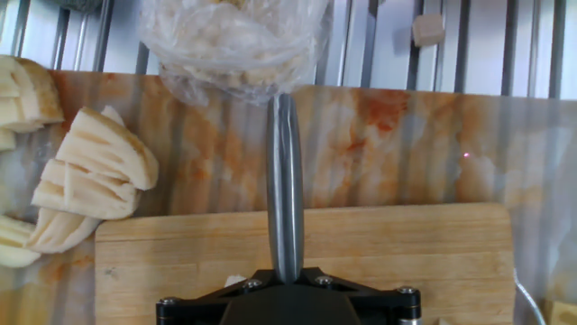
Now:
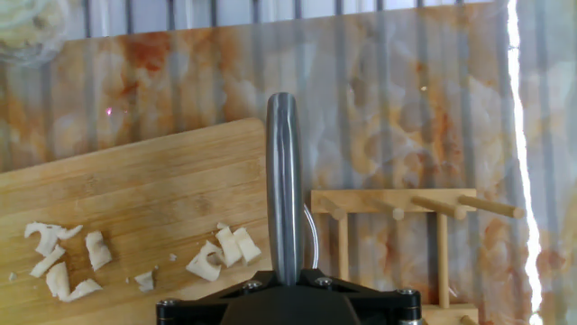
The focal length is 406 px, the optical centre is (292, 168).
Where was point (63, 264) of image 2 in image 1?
out of view
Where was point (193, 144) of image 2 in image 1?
[424, 221]
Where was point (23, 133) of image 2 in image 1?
[236, 172]
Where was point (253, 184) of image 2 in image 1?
[488, 280]
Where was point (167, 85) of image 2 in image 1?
[397, 148]
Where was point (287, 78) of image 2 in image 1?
[534, 162]
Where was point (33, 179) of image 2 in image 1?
[244, 227]
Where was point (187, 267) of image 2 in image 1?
out of view
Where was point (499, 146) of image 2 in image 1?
out of view
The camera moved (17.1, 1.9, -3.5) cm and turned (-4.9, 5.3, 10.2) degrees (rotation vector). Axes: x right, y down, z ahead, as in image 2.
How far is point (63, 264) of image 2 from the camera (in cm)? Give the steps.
Same point in image 1: out of view, so can't triangulate
Depth by eye ≈ 36.7 cm
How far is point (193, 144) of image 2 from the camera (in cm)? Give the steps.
Same point in image 1: (424, 221)
Lens distortion: small
Corrected for the turn = (424, 221) rotated by (4.9, -5.3, -10.2) degrees = (387, 165)
Shift in x = 387 - 193 = 194 px
Pixels from centre = 387 - 292 = 95 px
Depth = (focal length * move right - pixels from centre * move ahead) / shift = (406 * 17.1 - 95 * (-3.5)) / 194 = (6942.6 - (-332.5)) / 194 = 7275.1 / 194 = 37.5 cm
